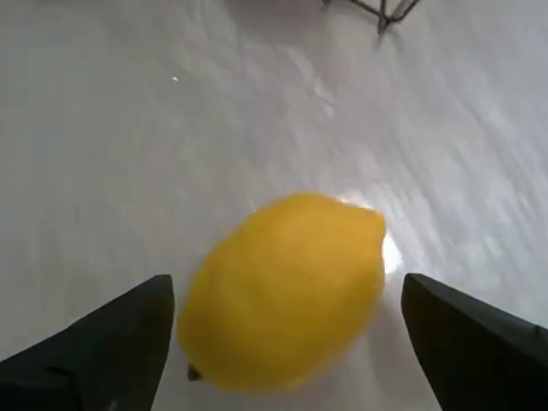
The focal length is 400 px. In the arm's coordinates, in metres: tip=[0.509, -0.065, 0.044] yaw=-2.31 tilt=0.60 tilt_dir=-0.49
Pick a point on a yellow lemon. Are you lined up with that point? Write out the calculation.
Yellow lemon: pixel (286, 289)
Spot straight below the gripper: (289, 293)
Error right in the picture ≈ 0.000 m
Error up in the picture ≈ 0.000 m
Picture right, in the arm's axes = (cos(yaw), sin(yaw)) = (cos(-2.31), sin(-2.31)) = (-0.674, -0.739)
Picture up, in the arm's axes = (-sin(yaw), cos(yaw)) = (0.739, -0.674)
Move = error right × picture right + error up × picture up = 0.000 × (-0.674, -0.739) + 0.000 × (0.739, -0.674) = (0.000, 0.000) m
New position = tip + move = (0.509, -0.065) + (0.000, 0.000) = (0.509, -0.065) m
Distance to move = √(0.000² + 0.000²) = 0.000 m
Lined up (within 0.02 m)? 0.000 < 0.02, so yes
